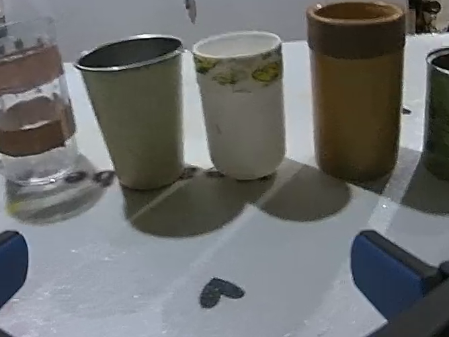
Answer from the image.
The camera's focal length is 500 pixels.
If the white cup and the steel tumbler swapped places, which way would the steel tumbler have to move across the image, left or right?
Right
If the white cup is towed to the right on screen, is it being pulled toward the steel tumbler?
No
